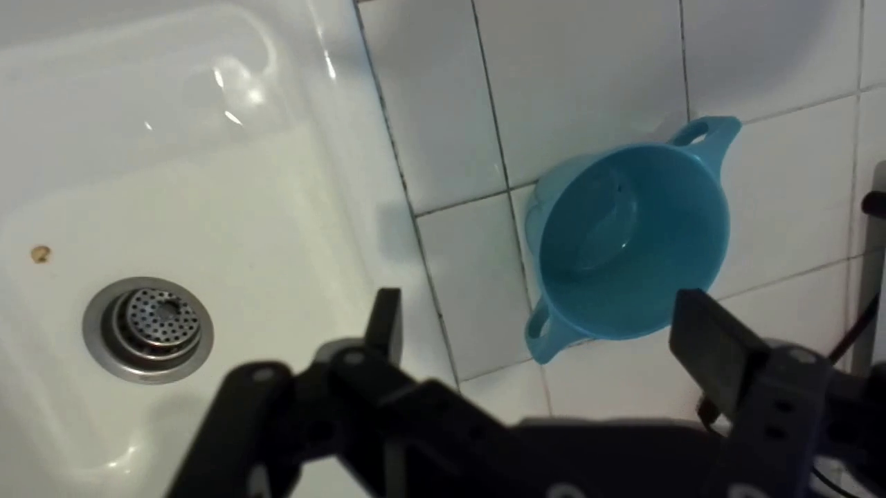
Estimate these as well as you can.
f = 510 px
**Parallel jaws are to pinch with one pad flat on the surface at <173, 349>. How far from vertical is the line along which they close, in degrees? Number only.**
1

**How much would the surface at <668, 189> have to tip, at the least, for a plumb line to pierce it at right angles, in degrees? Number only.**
79

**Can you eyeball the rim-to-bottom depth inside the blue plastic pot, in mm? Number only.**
62

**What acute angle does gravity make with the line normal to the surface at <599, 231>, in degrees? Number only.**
5

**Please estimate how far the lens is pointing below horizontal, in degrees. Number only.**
69

